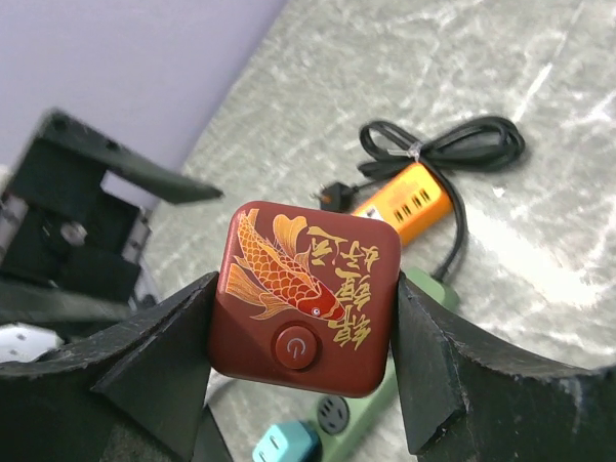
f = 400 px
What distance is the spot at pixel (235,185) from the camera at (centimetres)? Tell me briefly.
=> From the viewpoint of this photo, the spot at pixel (235,185) is 61.9 cm away.
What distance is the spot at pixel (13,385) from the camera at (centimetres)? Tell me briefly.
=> From the viewpoint of this photo, the spot at pixel (13,385) is 5.1 cm away.
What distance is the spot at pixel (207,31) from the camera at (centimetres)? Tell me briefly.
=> From the viewpoint of this photo, the spot at pixel (207,31) is 68.7 cm away.
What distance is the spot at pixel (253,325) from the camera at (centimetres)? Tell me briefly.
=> From the viewpoint of this photo, the spot at pixel (253,325) is 12.3 cm away.
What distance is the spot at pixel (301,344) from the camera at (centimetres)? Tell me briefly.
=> From the viewpoint of this photo, the spot at pixel (301,344) is 12.0 cm away.
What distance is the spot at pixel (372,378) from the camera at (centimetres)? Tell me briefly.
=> From the viewpoint of this photo, the spot at pixel (372,378) is 12.1 cm away.
